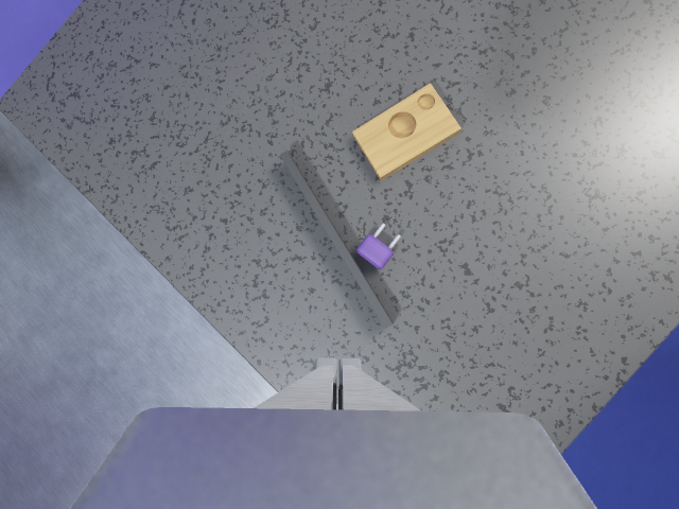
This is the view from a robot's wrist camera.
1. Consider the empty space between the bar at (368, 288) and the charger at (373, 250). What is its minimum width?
6 mm
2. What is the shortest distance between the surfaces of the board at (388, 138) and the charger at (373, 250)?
46 mm
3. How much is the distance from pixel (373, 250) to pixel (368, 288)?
38 mm
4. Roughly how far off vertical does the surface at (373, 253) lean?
88 deg
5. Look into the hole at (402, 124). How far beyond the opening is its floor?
10 mm
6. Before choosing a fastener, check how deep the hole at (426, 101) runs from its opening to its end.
5 mm
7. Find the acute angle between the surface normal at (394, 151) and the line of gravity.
0 deg
